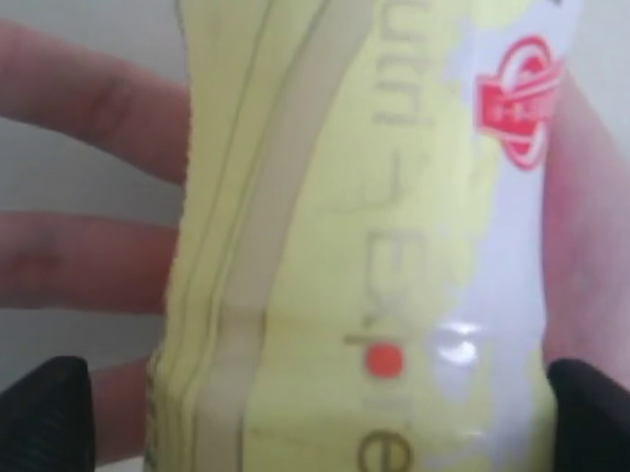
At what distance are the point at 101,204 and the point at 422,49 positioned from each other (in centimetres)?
12.7

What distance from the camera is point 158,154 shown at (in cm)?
13.8

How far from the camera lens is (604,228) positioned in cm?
13.5

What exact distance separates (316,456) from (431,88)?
4.4 centimetres

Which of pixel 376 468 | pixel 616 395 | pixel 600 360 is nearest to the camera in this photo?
pixel 376 468

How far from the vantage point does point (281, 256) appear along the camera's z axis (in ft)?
0.273

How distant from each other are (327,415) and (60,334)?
0.420ft

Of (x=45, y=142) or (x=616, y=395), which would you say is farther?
(x=45, y=142)

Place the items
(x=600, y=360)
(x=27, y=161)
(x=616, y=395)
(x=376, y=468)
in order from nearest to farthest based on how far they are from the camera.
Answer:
(x=376, y=468) → (x=616, y=395) → (x=600, y=360) → (x=27, y=161)

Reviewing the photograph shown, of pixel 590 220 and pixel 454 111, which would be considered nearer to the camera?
pixel 454 111

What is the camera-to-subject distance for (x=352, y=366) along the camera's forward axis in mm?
81

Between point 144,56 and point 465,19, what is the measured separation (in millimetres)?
123

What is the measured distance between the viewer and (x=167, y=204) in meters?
0.190

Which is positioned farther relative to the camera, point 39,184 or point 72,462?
point 39,184

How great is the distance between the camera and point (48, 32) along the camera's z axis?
182 mm

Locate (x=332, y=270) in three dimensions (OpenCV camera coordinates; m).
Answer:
(0.002, 0.004, 0.082)

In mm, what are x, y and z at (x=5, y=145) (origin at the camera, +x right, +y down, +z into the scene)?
(-79, -23, 182)

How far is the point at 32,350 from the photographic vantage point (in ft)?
0.615

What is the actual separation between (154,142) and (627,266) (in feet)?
0.304

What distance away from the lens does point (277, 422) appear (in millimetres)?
81

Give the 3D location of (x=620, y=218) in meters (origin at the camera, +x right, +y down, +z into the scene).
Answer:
(0.058, -0.003, 0.135)

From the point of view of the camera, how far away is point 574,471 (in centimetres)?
10.7
